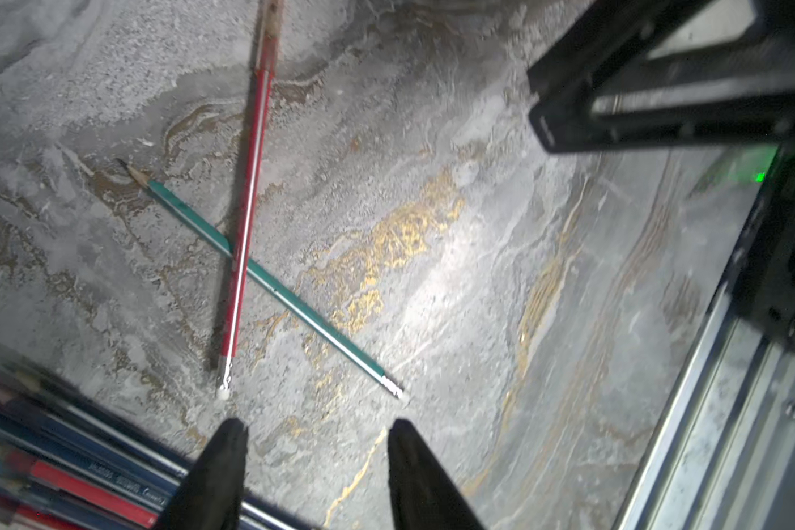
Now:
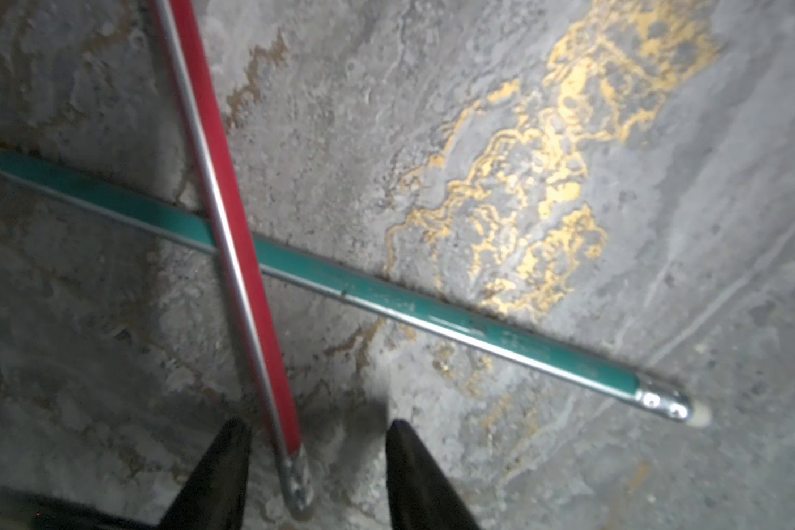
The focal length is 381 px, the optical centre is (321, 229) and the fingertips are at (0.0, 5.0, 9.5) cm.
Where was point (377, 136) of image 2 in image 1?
[306, 233]
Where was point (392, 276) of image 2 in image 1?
[296, 294]
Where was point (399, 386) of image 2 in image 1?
[283, 352]
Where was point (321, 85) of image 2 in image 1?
[292, 206]
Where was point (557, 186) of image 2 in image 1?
[368, 277]
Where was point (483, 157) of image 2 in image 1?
[343, 256]
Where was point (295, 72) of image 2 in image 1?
[284, 197]
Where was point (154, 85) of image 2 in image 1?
[227, 180]
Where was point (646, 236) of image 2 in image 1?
[396, 310]
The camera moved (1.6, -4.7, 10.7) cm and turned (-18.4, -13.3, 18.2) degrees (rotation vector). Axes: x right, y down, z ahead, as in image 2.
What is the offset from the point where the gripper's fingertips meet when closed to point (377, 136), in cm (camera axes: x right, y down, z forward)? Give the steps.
Match in image 1: (306, 233)
Lens distortion: small, but non-square pixels can throw off triangulation
Depth by eye ≈ 8.1 cm
Right of the camera ≈ 1.2 cm
Down from the camera ≈ -1.8 cm
Offset = (right, down, depth) - fingertips = (1.2, -1.8, 8.1) - (0.0, 5.0, 9.5) = (1.2, -6.8, -1.4) cm
If I closed now, would that point be between the fingertips? no
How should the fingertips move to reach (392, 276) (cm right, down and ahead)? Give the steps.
Match in image 1: (296, 294)
Lens distortion: small
Corrected for the turn = (296, 294) rotated by (18.4, 13.3, -18.2) degrees = (387, 162)
Parallax in y = 162 - 276 = -114 px
Pixels from centre = 162 - 229 = -67 px
Depth = (focal length * move down - pixels from centre * move ahead) / parallax = (381 * (-4.7) - (-67) * 10.7) / (-114) = (-1790.7 - (-716.9)) / (-114) = -1073.8 / (-114) = 9.4 cm
Right of the camera = (x - centre x) * depth / focal length = (392 - 321) * 9.4 / 381 = 1.8 cm
Down from the camera = (y - centre y) * depth / focal length = (276 - 229) * 9.4 / 381 = 1.2 cm
Offset = (right, down, depth) - fingertips = (1.8, 1.2, 9.4) - (0.0, 5.0, 9.5) = (1.8, -3.8, -0.1) cm
If I closed now, would that point be between the fingertips? no
